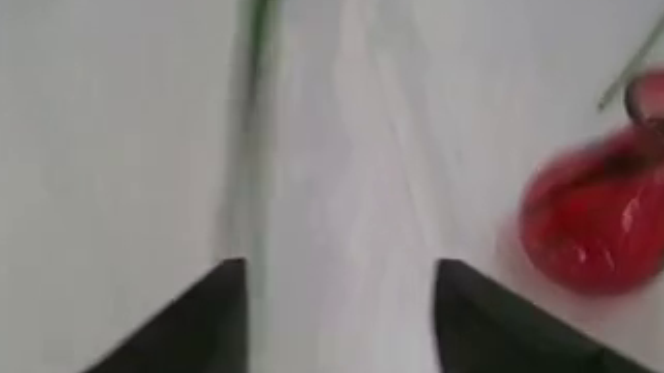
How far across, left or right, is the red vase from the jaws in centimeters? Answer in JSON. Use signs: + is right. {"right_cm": 12.2}
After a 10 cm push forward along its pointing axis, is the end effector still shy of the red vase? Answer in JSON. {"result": true}
